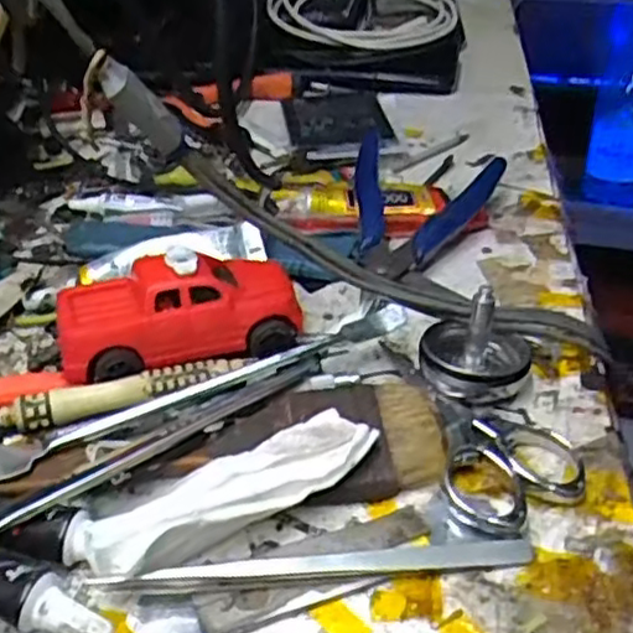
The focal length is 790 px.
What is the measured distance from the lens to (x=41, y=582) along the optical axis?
0.758ft

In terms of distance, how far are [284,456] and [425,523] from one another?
50 mm

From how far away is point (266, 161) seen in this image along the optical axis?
474 mm

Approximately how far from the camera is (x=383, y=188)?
40.7 cm

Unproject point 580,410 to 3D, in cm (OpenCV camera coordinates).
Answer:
(9.8, 3.5, 29.6)

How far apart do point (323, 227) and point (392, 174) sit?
0.079m

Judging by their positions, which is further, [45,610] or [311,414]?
[311,414]

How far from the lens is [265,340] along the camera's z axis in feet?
1.021

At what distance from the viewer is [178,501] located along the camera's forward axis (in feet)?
0.774

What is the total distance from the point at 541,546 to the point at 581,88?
0.989 m

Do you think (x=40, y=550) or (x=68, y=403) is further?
(x=68, y=403)

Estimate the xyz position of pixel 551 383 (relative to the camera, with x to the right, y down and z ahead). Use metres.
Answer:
(0.091, 0.026, 0.306)

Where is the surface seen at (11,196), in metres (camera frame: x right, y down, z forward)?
(-0.169, -0.067, 0.438)

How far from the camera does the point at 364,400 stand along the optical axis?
286 millimetres

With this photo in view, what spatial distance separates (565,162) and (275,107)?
0.713 m

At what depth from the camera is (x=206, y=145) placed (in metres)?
0.473

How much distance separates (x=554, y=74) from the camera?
1.072 metres

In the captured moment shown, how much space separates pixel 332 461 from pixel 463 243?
0.532ft

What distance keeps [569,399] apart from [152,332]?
16.0 cm

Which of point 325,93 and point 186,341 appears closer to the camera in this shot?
point 186,341

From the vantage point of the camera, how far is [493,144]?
0.464 m

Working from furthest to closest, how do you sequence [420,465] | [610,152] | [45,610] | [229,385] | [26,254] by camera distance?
[610,152], [26,254], [229,385], [420,465], [45,610]

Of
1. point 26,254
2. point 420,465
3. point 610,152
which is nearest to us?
point 420,465
